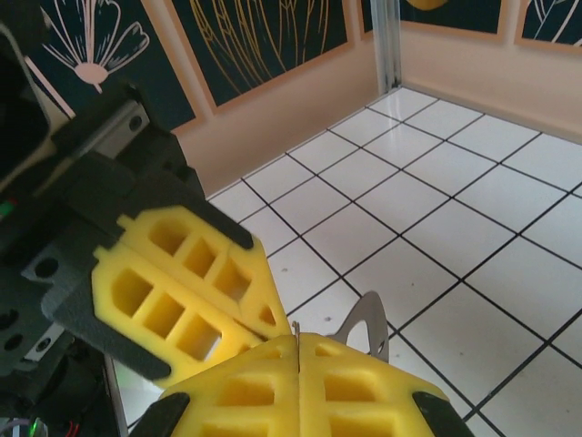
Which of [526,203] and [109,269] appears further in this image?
[526,203]

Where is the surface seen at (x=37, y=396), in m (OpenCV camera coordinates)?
(-0.243, 0.167, 0.341)

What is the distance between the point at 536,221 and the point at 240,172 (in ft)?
1.697

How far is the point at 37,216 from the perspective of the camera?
0.334 ft

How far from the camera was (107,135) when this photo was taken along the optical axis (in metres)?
0.124

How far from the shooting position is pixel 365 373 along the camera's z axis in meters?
0.070

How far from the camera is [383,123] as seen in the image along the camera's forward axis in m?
0.687

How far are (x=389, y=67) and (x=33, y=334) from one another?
33.14 inches

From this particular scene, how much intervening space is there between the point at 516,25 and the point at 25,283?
2.289 ft

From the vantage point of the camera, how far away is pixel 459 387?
0.338 meters

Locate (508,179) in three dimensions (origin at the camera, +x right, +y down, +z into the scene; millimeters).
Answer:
(309, -60, 505)

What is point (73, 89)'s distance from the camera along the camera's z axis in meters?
0.534

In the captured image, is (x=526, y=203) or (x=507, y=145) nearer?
(x=526, y=203)

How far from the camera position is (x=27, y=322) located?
4.46 inches

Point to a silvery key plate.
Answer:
(370, 323)

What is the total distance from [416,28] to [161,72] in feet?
1.639

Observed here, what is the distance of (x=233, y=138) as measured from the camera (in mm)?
705

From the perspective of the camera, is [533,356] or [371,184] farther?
[371,184]
